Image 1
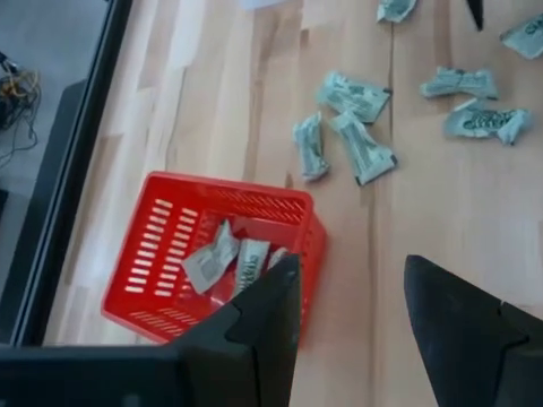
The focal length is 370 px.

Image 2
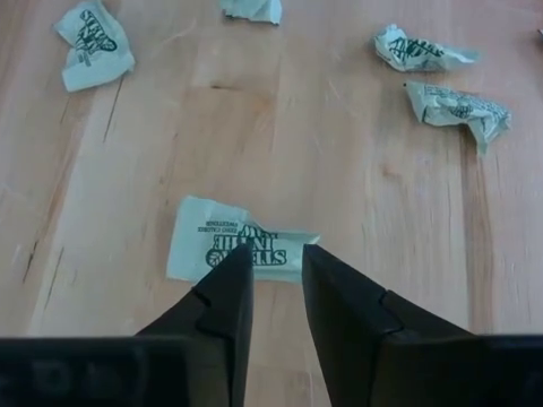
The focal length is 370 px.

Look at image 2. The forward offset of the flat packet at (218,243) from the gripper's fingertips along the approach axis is 4.1 centimeters.
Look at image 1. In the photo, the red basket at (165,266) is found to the left of the gripper.
